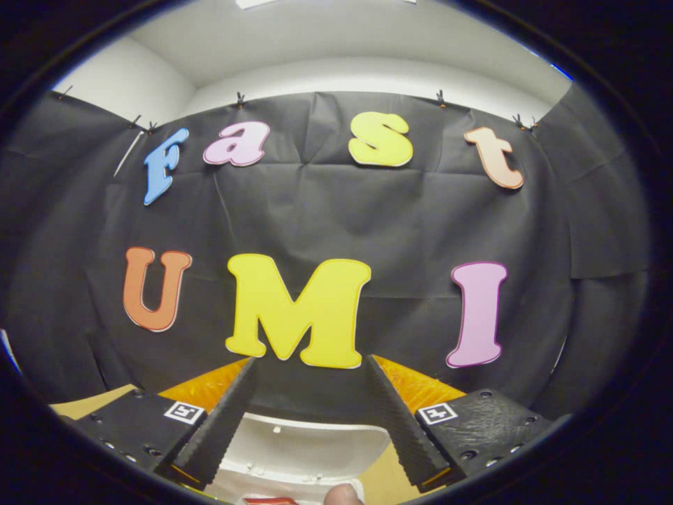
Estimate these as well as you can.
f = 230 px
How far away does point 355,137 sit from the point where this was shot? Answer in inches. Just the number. 23.8
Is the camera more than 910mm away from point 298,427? No
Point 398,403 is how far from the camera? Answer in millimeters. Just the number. 82
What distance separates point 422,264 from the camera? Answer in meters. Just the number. 0.513
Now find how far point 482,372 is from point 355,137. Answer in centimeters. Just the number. 84.9
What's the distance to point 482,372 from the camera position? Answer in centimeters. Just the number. 41.9
